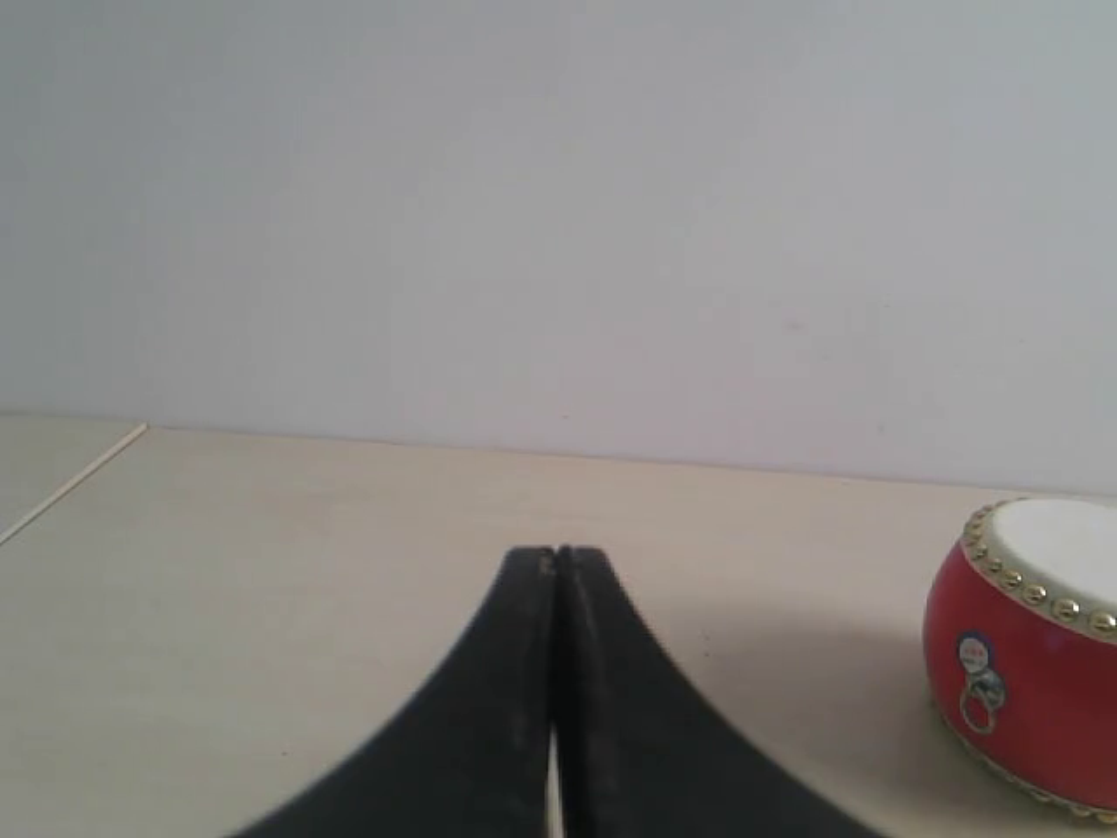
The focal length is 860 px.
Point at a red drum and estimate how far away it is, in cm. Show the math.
Position in the image: (1032, 673)
Opposite edges: (1019, 500), (1019, 786)
Size in pixels = 786 - 500 = 286 px
Actual size ≈ 12.1 cm
Distance = focal length × actual size / size in pixels = 860 × 12.1 / 286 = 36.4 cm
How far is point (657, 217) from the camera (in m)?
0.560
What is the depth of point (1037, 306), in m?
0.564
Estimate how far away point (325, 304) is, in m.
0.610
